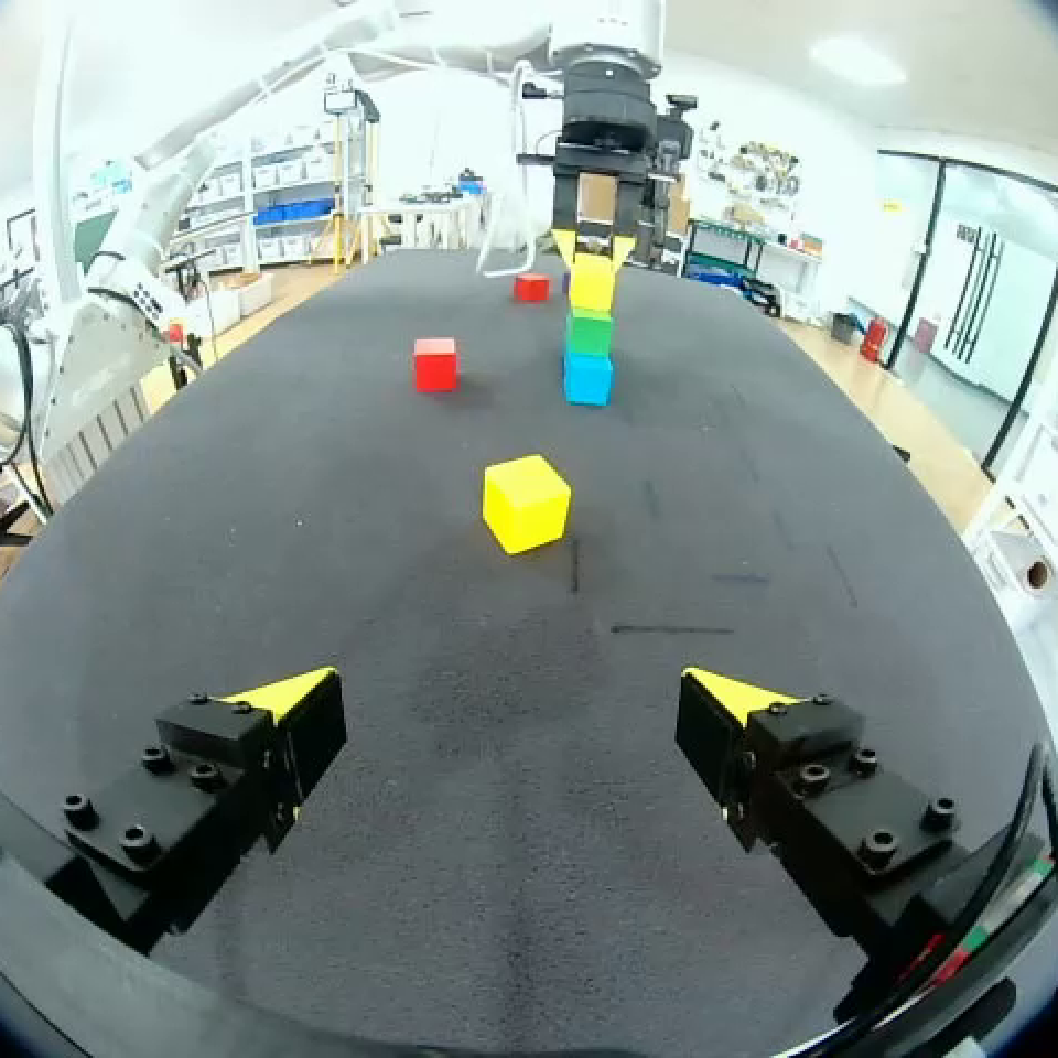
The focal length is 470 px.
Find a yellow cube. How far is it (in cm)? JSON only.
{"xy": [525, 494], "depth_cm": 20.4}
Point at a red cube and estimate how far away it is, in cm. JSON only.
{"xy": [437, 353], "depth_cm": 31.7}
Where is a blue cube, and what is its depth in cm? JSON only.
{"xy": [585, 373], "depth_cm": 32.1}
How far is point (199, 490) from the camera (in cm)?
23.0
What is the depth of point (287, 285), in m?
3.514
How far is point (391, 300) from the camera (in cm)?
49.8
